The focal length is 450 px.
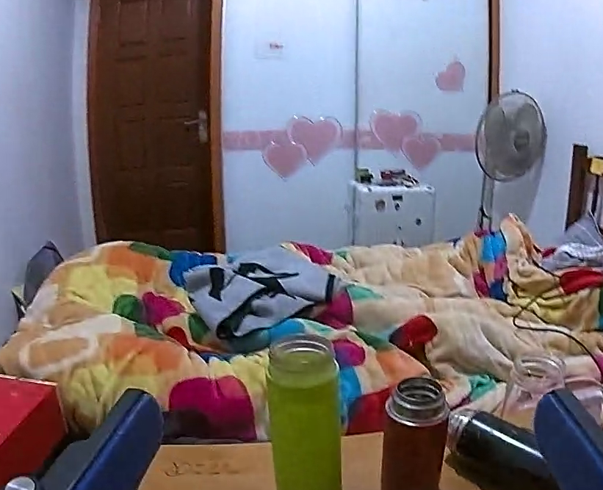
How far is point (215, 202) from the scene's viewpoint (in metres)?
2.359

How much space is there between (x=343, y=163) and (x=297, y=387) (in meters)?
2.134

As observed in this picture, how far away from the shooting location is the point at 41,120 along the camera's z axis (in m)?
2.178

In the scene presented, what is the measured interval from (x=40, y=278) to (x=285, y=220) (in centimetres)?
130.5

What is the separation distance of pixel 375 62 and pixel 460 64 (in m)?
0.500

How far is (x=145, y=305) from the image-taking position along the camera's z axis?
1099 millimetres

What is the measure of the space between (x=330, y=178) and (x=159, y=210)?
1.217 metres

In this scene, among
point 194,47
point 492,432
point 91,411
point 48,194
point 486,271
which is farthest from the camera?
point 194,47

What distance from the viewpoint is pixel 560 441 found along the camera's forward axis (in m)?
0.094

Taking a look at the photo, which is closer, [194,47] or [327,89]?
[327,89]

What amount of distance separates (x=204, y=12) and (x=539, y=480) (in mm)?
3001

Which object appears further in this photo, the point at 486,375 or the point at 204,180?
the point at 204,180

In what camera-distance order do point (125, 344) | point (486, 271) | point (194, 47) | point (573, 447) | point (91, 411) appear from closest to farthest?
point (573, 447)
point (91, 411)
point (125, 344)
point (486, 271)
point (194, 47)

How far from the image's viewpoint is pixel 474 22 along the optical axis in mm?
2241

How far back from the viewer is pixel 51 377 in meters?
0.641

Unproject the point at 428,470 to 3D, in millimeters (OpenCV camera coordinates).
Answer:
(117, 215, 380)

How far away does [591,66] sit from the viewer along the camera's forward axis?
1.526 meters

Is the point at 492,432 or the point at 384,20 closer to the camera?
the point at 492,432

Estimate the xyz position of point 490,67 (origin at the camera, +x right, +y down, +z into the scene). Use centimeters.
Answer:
(106.7, -104.3, 231.6)

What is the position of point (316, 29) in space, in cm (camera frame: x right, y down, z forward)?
(5.5, -114.2, 220.1)

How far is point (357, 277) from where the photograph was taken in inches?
50.94

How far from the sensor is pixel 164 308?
1101mm

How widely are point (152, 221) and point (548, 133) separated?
2440 mm
